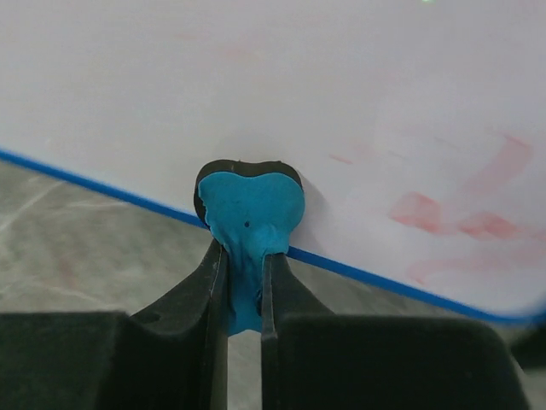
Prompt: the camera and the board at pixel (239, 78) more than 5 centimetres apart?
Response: Yes.

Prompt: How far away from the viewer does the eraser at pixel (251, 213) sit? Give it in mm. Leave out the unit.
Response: 124

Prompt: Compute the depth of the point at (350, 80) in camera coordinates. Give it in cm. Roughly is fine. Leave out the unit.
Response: 11

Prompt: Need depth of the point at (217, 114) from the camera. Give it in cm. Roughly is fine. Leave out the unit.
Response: 13

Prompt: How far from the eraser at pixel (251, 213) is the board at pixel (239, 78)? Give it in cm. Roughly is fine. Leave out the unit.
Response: 4

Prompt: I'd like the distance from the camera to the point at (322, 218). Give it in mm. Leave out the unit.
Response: 140

